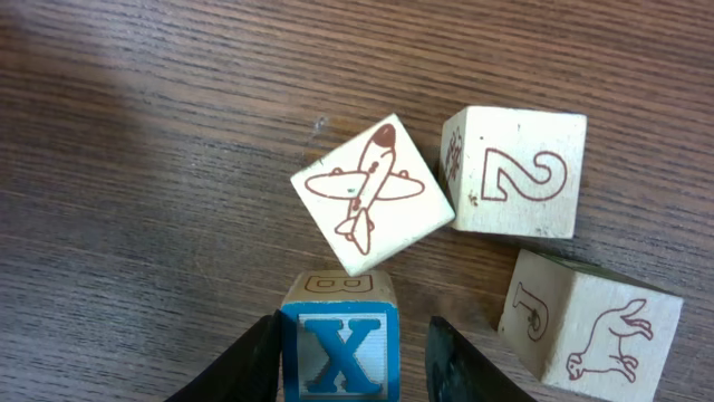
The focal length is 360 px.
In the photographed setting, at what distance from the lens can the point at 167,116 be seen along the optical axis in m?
0.118

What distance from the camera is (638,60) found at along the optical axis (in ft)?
0.370

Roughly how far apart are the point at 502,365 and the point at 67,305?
0.150 m

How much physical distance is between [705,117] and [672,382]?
3.42 inches

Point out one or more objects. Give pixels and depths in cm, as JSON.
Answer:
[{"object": "animal cube", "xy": [591, 328], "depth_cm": 8.8}, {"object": "airplane cube", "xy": [370, 193], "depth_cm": 8.7}]

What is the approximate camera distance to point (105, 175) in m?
0.119

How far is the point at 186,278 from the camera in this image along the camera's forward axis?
121 millimetres

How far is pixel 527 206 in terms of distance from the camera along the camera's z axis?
86 mm

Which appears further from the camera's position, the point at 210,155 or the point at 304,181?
the point at 210,155

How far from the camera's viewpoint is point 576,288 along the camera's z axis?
0.087m

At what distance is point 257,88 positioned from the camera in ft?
0.381

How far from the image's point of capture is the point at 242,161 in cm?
11.8

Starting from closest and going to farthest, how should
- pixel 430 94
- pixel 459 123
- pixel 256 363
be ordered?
1. pixel 256 363
2. pixel 459 123
3. pixel 430 94

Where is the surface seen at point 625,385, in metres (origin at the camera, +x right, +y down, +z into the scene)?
(0.068, 0.046, 0.089)

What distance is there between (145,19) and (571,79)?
0.138 m

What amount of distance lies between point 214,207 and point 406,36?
8.3cm

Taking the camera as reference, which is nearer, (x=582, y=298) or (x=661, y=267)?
(x=582, y=298)

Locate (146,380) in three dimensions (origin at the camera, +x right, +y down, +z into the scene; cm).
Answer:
(-7.2, 6.2, 12.4)
